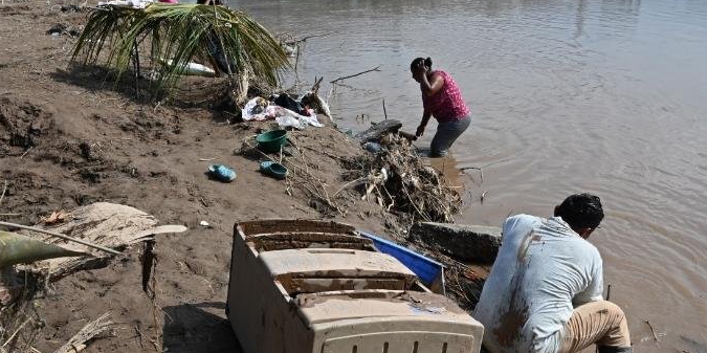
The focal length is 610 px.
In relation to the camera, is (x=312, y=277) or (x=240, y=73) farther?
(x=240, y=73)

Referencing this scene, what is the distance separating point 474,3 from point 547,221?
90.6 ft

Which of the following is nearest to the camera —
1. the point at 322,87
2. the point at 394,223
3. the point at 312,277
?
the point at 312,277

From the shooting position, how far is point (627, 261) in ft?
19.5

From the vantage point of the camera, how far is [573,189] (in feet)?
25.1

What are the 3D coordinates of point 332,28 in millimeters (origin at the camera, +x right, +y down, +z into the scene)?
(-737, -5112, 21037)

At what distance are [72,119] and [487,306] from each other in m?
4.65

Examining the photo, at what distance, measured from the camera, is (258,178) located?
5.84 metres

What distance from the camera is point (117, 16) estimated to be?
8037 millimetres

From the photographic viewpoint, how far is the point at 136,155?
5.85m

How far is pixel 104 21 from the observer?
8.18 meters

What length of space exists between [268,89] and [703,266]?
5.33 m

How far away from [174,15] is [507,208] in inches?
186

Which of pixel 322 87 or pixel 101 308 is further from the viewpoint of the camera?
pixel 322 87

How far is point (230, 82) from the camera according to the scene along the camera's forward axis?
25.3ft

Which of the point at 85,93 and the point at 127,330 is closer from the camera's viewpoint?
the point at 127,330

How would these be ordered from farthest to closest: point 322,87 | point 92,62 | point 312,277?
point 322,87 → point 92,62 → point 312,277

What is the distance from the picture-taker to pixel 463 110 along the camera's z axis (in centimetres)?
827

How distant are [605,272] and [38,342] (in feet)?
15.3

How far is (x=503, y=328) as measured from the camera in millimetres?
3714

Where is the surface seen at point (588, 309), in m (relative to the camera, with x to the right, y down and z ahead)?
(1.39, 0.79, 3.79)

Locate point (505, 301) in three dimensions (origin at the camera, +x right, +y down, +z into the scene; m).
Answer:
(0.88, 0.73, 3.69)

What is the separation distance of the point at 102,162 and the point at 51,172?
448 mm
